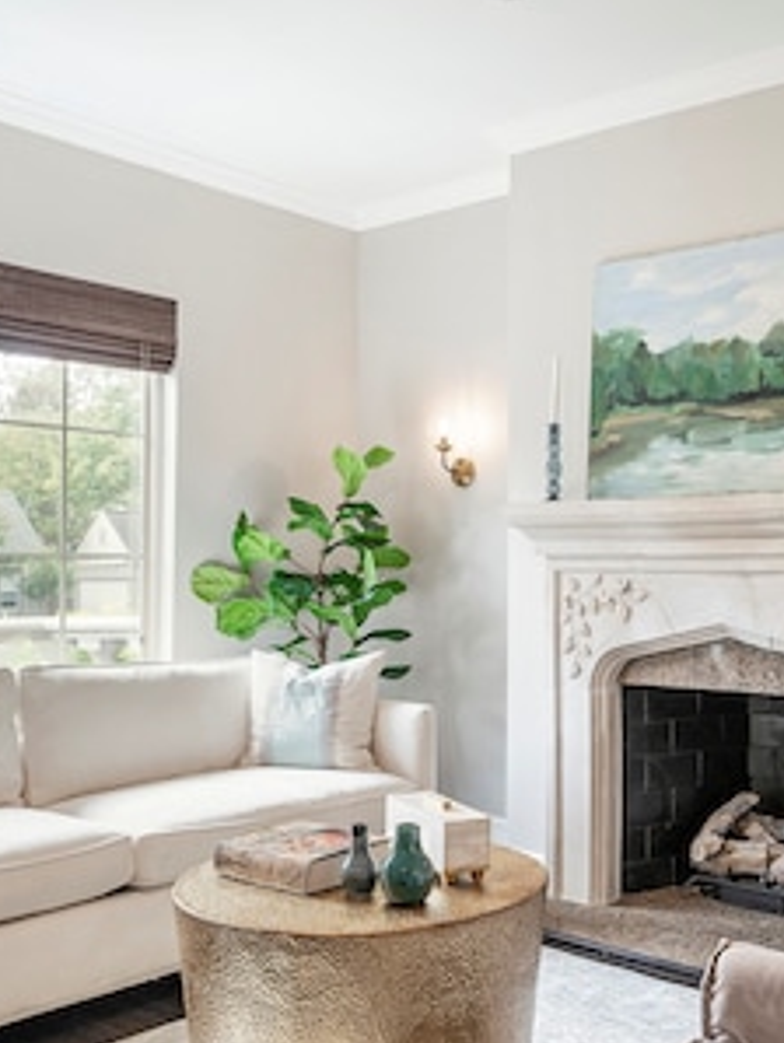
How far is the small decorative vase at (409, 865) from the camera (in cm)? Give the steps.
Endpoints: (409, 822), (409, 909)
True size ~ 17.5 cm
Size in pixels = 909 - 822 = 87 px
Focal length ~ 1200 px
Depth = focal length * true size / size in pixels = 1200 * 17.5 / 87 = 241.4 cm
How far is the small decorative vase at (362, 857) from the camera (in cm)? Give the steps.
Endpoints: (366, 824), (354, 900)
True size ~ 15.8 cm
Size in pixels = sqrt((366 - 354)**2 + (900 - 824)**2) = 77 px
Depth = focal length * true size / size in pixels = 1200 * 15.8 / 77 = 246.2 cm
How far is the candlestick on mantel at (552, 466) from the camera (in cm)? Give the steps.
Endpoints: (554, 421), (553, 502)
True size ~ 28.9 cm
Size in pixels = sqrt((554 - 553)**2 + (502 - 421)**2) = 81 px
Depth = focal length * true size / size in pixels = 1200 * 28.9 / 81 = 428.1 cm
